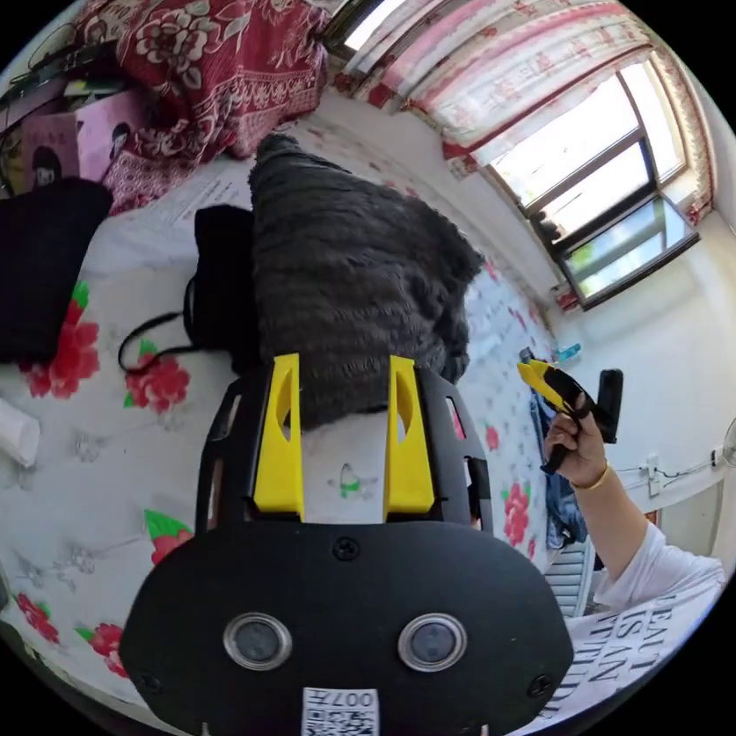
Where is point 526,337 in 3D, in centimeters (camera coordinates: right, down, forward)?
(90.1, -16.5, 124.0)

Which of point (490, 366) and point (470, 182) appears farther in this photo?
point (470, 182)

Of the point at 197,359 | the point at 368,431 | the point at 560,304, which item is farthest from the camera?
the point at 560,304

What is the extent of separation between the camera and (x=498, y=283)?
1.27m

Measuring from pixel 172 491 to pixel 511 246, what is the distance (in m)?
2.04

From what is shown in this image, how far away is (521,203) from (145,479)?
2201 millimetres

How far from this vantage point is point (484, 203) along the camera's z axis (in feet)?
3.97

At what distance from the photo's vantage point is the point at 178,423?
221 millimetres

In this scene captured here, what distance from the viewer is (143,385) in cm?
20.7

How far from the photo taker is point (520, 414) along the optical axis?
2.593ft

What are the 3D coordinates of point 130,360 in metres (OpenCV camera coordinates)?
(-0.273, -0.006, 0.202)

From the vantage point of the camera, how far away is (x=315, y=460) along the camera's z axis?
310 millimetres

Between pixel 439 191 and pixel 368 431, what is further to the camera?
pixel 439 191

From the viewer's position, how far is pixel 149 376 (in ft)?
0.70

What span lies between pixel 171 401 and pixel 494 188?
1.70m

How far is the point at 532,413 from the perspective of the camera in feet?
2.86

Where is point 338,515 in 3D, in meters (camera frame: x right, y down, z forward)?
(-0.036, 0.199, 0.298)

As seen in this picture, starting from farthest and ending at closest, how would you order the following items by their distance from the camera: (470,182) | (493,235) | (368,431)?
(493,235) → (470,182) → (368,431)

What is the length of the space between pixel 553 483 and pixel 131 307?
50.35 inches

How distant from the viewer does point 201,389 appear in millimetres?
251

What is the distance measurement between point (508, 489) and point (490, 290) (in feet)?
2.96

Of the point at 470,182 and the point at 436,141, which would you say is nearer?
the point at 436,141

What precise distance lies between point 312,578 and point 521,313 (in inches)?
66.94
